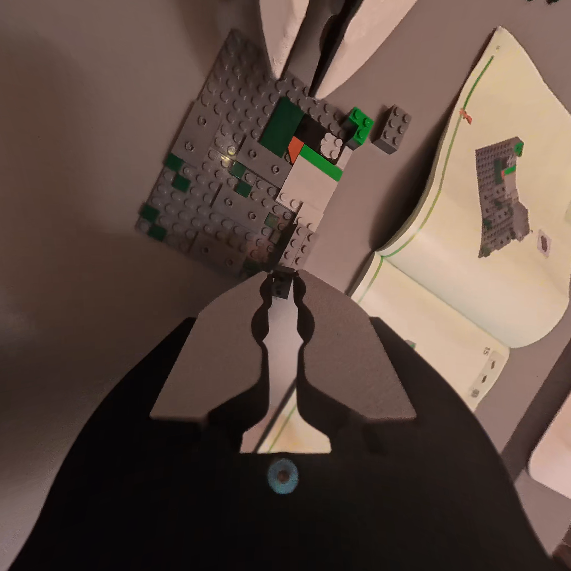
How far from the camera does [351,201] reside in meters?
0.19

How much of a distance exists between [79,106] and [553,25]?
344mm

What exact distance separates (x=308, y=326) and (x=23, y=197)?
0.545 feet

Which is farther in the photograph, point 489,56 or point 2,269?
point 489,56

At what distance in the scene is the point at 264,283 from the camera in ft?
0.38

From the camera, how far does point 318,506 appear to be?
45 millimetres

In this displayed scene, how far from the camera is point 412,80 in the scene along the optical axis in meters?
0.19

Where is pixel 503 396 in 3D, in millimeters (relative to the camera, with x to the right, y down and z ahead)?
(218, 111, 261)

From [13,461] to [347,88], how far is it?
1.030 ft

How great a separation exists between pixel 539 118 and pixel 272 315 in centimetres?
27.1

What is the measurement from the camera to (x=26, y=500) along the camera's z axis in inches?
6.31

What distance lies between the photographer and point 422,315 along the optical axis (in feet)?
0.71

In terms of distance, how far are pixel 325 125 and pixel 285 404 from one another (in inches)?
7.75

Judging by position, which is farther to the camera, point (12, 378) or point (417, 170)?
point (417, 170)

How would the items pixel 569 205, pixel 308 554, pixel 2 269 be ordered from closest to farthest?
pixel 308 554 → pixel 2 269 → pixel 569 205

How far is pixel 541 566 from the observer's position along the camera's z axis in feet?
0.14

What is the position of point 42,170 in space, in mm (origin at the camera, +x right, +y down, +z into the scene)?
(-129, -61, 141)

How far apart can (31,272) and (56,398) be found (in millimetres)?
77

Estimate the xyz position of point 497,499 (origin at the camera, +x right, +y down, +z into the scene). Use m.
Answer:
(0.040, 0.041, 0.049)

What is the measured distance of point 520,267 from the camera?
0.678 ft

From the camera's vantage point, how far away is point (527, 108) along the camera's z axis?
216 mm

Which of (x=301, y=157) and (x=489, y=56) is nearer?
(x=301, y=157)

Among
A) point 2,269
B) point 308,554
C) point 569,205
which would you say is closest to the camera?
point 308,554
